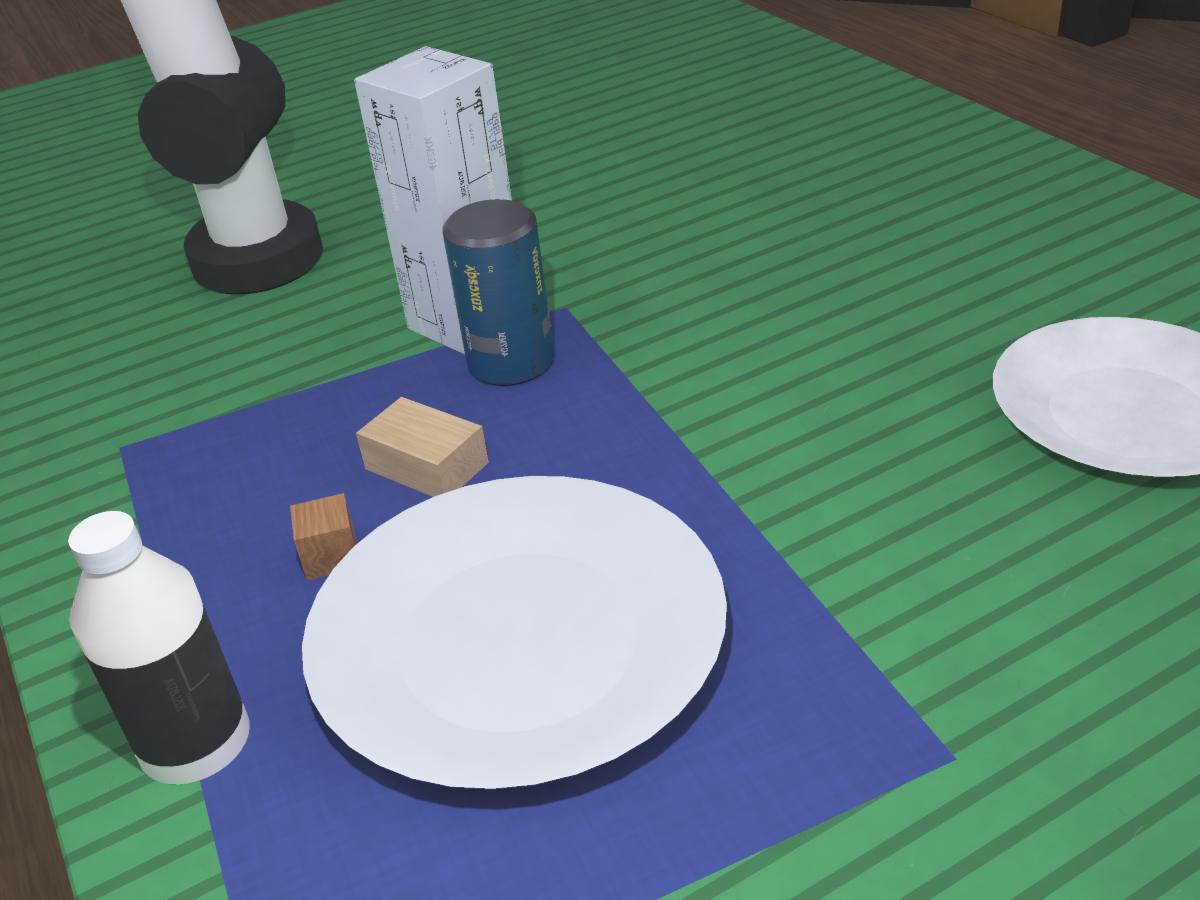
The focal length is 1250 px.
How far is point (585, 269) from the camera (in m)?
1.046
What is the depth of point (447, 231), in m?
0.863
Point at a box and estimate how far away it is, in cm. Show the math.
Position in the image: (431, 169)
Edges: (383, 213), (509, 186)
Size in pixels = sqrt((509 - 383)**2 + (213 - 186)**2) = 129 px
Actual size ~ 9.5 cm
Depth = focal length * actual size / size in pixels = 1250 * 9.5 / 129 = 92.1 cm
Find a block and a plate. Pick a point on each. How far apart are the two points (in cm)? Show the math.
Block: at (322, 534), depth ~ 75.9 cm
Plate: at (514, 632), depth ~ 72.1 cm
Difference across the image ~ 13.1 cm
Depth difference = 75.9 - 72.1 = 3.8 cm
Distance = sqrt(difference across the image**2 + depth difference**2) = sqrt(13.1**2 + 3.8**2) = 13.6 cm
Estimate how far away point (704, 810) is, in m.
0.621
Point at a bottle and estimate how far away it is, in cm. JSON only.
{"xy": [154, 653], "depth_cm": 60.5}
